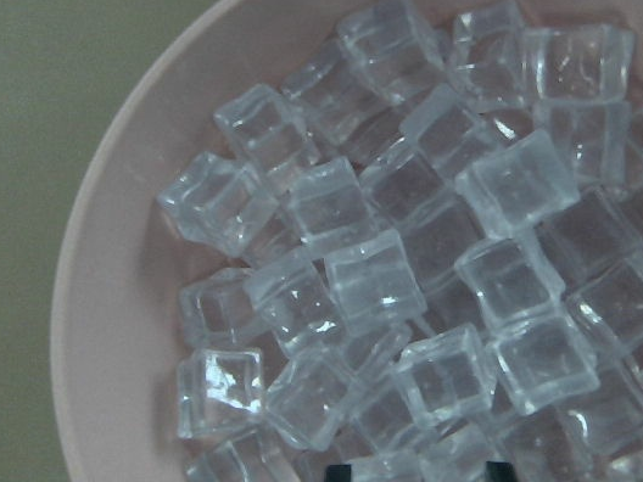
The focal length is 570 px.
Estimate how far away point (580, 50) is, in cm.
15.5
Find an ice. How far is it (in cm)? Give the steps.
Position in the image: (221, 381)
Edges: (178, 393), (265, 391)
Size in the image = sqrt((265 - 178)^2 + (393 - 391)^2) = 87 px
Actual size: about 2.6 cm
Depth = focal length * actual size / size in the image = 570 * 2.6 / 87 = 17.0 cm
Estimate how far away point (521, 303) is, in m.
0.165
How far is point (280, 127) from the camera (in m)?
0.166
